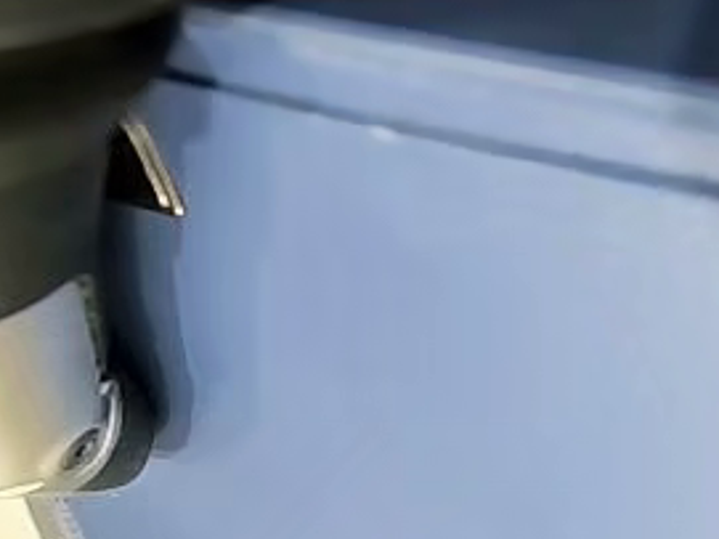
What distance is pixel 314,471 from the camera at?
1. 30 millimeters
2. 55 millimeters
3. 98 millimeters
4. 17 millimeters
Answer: 3.
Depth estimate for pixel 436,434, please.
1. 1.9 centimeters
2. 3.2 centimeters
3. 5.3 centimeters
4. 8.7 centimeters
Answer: 4.
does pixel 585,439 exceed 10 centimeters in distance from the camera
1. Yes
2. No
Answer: 2.
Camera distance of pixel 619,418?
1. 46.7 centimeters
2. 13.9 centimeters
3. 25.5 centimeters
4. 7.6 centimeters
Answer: 4.
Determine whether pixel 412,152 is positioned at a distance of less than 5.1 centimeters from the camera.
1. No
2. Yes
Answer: 1.
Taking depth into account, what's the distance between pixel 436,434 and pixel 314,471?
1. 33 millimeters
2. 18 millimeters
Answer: 2.
